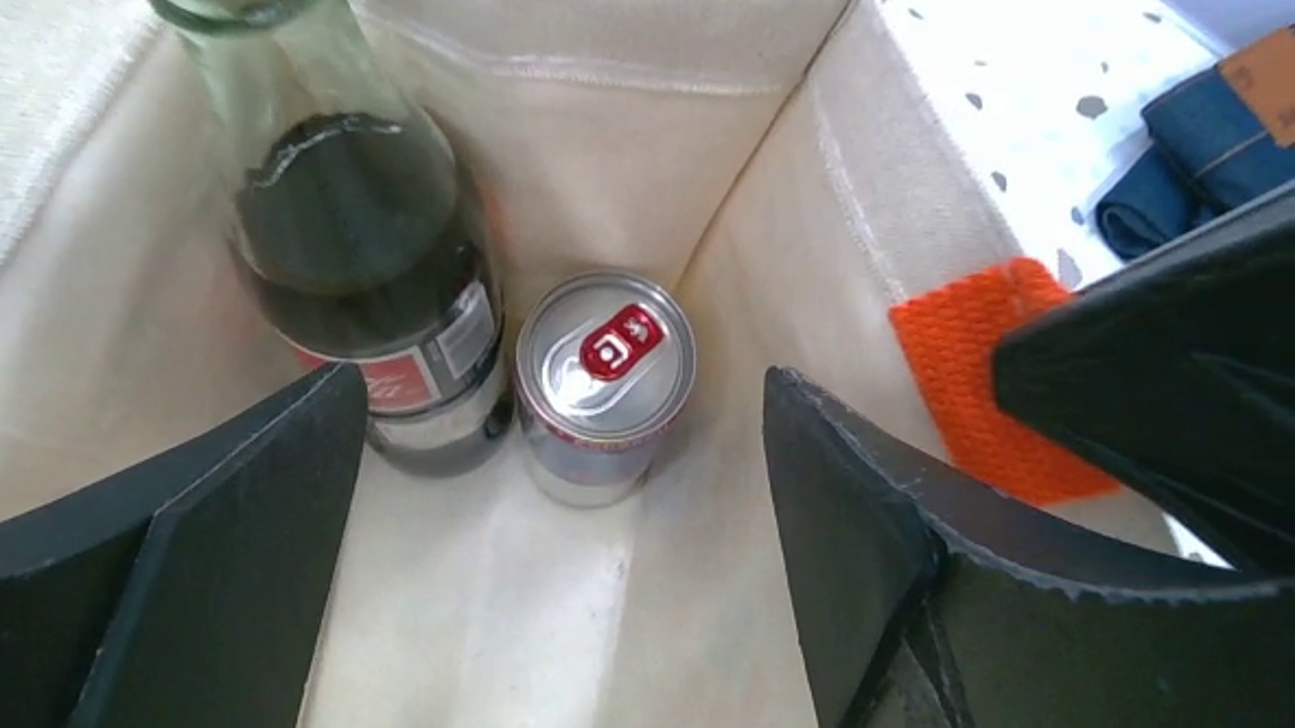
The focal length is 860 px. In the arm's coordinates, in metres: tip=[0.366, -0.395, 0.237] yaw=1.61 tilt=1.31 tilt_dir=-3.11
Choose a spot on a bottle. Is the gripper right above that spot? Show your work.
Bottle: pixel (344, 217)
Where the gripper would land: (564, 553)
Offset right in the picture ≈ -0.045 m
Offset up in the picture ≈ 0.038 m
Picture right, in the arm's axes = (cos(yaw), sin(yaw)) = (cos(1.61), sin(1.61)) = (-0.039, 0.999)
Picture up, in the arm's axes = (-sin(yaw), cos(yaw)) = (-0.999, -0.039)
Move = offset right × picture right + offset up × picture up = -0.045 × (-0.039, 0.999) + 0.038 × (-0.999, -0.039) = (-0.036, -0.046) m
New position = tip + move = (0.366, -0.395) + (-0.036, -0.046) = (0.330, -0.441) m
Distance to move = √((-0.036)² + (-0.046)²) = 0.058 m
Lined up (within 0.02 m)? 0.058 ≥ 0.02, so no
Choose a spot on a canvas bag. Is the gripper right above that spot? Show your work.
Canvas bag: pixel (637, 20)
Where the gripper would land: (564, 553)
Offset right in the picture ≈ 0.012 m
Offset up in the picture ≈ 0.061 m
Picture right, in the arm's axes = (cos(yaw), sin(yaw)) = (cos(1.61), sin(1.61)) = (-0.039, 0.999)
Picture up, in the arm's axes = (-sin(yaw), cos(yaw)) = (-0.999, -0.039)
Move = offset right × picture right + offset up × picture up = 0.012 × (-0.039, 0.999) + 0.061 × (-0.999, -0.039) = (-0.061, 0.010) m
New position = tip + move = (0.366, -0.395) + (-0.061, 0.010) = (0.305, -0.385) m
Distance to move = √((-0.061)² + 0.010²) = 0.062 m
Lined up (within 0.02 m)? 0.062 ≥ 0.02, so no
